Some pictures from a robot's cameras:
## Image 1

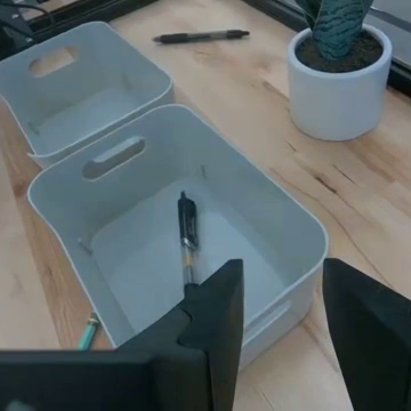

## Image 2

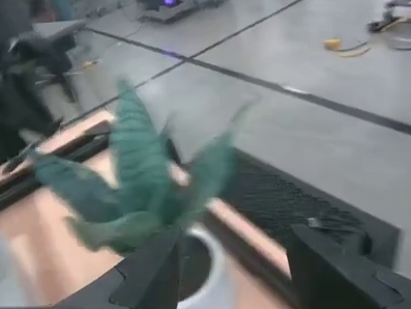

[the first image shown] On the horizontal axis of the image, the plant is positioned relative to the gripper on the right.
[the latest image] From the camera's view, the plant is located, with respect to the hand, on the left.
